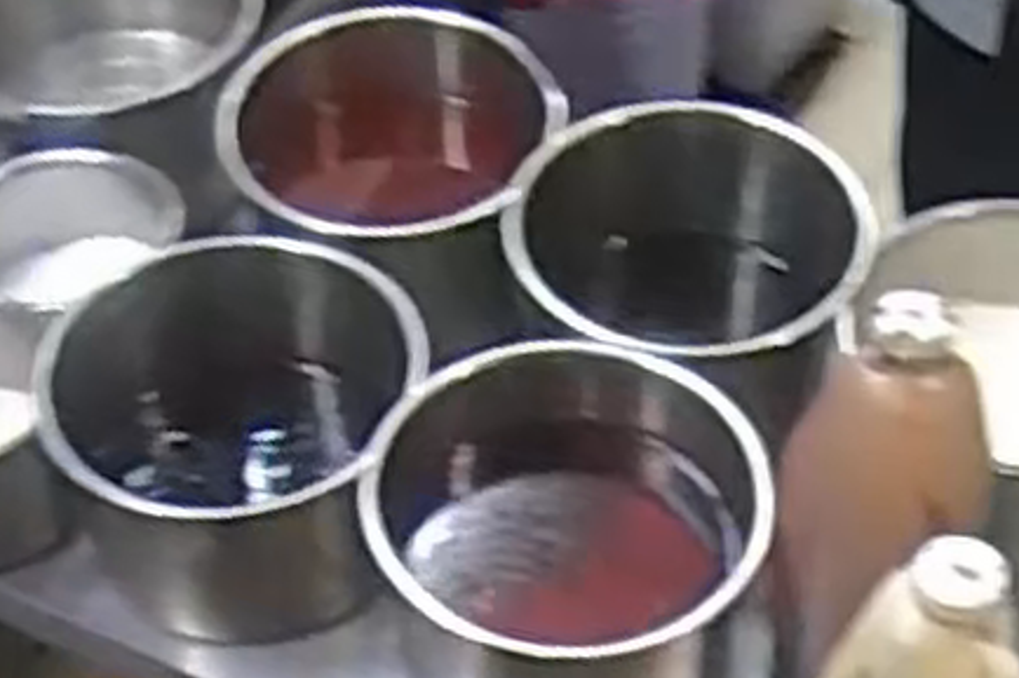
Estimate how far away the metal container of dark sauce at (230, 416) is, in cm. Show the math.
Edge pixels: (230, 235), (230, 646)
True size ≈ 20.0 cm
Size in pixels = 646 - 235 = 411 px
Focal length ≈ 1770 px
Distance = focal length * true size / size in pixels = 1770 * 20.0 / 411 = 86.1 cm
